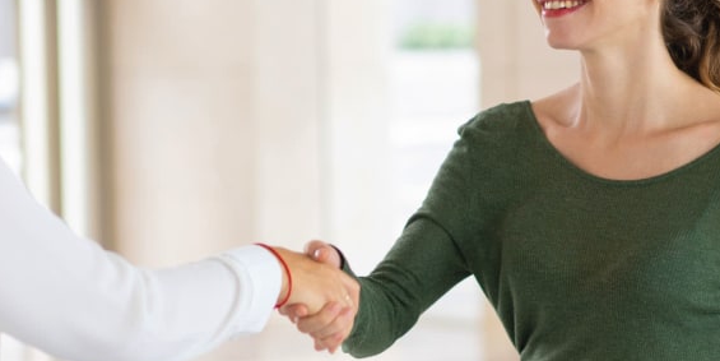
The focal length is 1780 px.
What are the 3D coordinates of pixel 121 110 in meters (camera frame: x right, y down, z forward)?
(-1.64, -0.48, 12.14)

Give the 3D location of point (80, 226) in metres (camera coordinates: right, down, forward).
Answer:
(-1.93, 0.32, 12.22)

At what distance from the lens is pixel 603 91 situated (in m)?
2.98

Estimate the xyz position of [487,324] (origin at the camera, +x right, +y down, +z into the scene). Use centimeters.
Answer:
(73, 82, 1021)

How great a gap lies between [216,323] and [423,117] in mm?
9585

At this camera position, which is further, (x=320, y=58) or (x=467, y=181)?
(x=320, y=58)

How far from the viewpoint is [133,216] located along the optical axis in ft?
39.8

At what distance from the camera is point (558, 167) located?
2937mm

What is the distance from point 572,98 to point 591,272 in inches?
15.7

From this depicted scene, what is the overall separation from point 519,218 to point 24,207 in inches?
52.7

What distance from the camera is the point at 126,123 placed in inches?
477

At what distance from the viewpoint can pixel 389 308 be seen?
306cm

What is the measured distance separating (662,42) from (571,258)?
428 mm

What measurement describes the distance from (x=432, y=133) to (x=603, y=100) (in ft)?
27.9

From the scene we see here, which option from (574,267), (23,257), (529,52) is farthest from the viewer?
(529,52)

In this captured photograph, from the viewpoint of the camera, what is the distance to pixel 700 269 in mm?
2735

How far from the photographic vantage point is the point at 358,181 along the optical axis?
38.3ft

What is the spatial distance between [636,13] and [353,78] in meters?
8.66

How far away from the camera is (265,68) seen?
11.3 m

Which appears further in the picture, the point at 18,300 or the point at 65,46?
the point at 65,46

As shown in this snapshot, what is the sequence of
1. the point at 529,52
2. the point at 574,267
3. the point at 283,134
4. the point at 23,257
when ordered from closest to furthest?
the point at 23,257 < the point at 574,267 < the point at 529,52 < the point at 283,134

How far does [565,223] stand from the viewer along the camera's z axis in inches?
113

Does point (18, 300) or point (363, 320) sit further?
point (363, 320)
